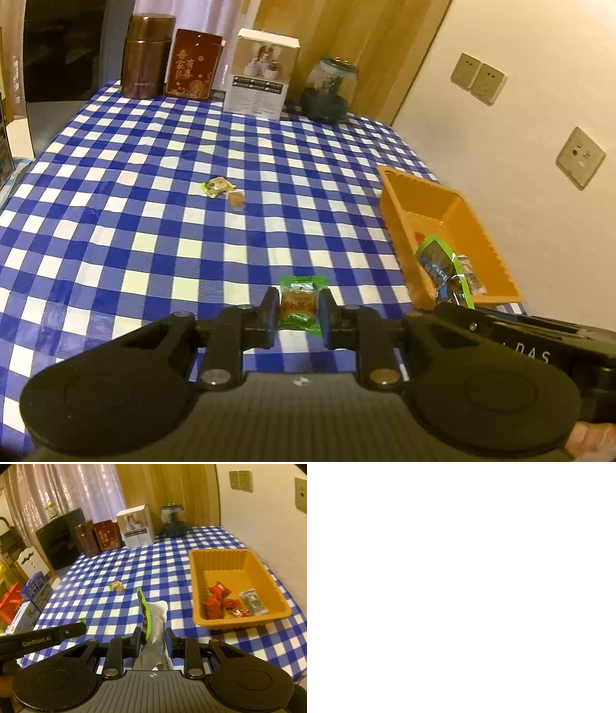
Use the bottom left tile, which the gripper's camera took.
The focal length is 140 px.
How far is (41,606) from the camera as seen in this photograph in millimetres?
802

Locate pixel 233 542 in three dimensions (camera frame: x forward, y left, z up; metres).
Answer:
(0.539, -0.365, 0.246)

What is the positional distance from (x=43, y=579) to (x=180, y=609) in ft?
3.346

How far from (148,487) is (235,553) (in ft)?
1.753

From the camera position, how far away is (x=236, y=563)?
0.391 metres

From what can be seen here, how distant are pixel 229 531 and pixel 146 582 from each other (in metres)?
0.548

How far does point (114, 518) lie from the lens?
1.421 metres

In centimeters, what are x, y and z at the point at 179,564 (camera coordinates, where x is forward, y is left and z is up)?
(48.5, -9.3, 11.0)

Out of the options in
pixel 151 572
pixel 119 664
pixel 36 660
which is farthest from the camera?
pixel 151 572

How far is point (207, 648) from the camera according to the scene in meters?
0.083

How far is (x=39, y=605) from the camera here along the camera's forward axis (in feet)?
2.557

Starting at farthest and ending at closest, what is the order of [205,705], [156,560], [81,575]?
[81,575] > [156,560] > [205,705]

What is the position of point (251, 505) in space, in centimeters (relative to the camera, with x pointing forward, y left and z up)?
(36.4, -37.4, 34.6)

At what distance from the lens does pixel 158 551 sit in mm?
586

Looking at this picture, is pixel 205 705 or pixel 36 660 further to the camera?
pixel 36 660

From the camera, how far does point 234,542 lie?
1.745 feet

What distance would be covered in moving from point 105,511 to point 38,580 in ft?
3.486

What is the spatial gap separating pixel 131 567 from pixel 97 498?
1.306m

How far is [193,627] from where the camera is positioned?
29.9 centimetres

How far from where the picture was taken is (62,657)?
2.37 inches

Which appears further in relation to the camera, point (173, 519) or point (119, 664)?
point (173, 519)

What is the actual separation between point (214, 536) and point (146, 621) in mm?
645

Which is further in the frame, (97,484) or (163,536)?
(97,484)
